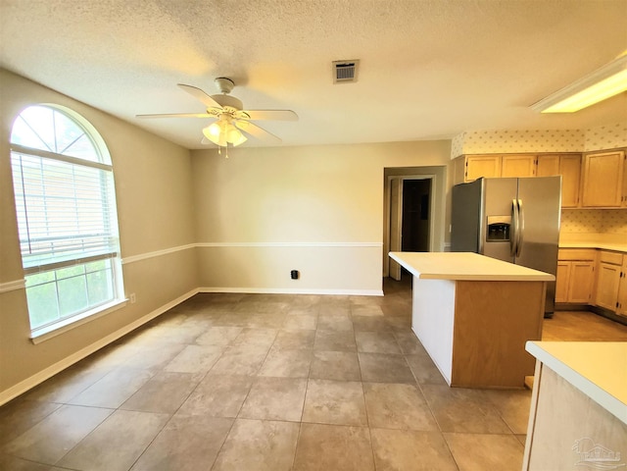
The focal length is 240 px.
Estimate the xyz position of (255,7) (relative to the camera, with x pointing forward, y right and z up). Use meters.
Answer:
(1.30, -0.32, 1.23)

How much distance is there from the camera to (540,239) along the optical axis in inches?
116

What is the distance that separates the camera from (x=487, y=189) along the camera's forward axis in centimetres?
296

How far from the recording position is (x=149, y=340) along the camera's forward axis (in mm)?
2641

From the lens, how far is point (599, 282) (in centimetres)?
312

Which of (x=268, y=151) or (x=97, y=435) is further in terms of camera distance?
(x=268, y=151)

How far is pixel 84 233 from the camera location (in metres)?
2.44

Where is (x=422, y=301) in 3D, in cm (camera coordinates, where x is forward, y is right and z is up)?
(253, 116, -70)

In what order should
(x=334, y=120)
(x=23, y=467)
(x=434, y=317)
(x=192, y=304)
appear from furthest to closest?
(x=192, y=304)
(x=334, y=120)
(x=434, y=317)
(x=23, y=467)

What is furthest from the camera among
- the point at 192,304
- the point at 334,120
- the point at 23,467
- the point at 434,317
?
the point at 192,304

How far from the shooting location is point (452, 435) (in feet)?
4.88

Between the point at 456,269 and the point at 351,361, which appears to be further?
the point at 351,361

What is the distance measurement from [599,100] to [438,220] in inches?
82.0

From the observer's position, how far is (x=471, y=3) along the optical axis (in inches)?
50.3

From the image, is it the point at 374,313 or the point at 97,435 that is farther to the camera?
the point at 374,313

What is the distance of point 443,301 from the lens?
2.05 meters

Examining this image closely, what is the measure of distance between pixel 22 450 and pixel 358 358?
7.60 ft

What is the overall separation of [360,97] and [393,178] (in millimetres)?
2470

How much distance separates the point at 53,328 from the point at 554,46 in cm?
445

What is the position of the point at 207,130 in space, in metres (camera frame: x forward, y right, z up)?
(2.00, -0.89, 0.87)

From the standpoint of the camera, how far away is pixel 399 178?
4.48 meters

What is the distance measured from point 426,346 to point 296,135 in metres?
3.08

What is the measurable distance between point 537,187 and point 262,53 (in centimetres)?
339
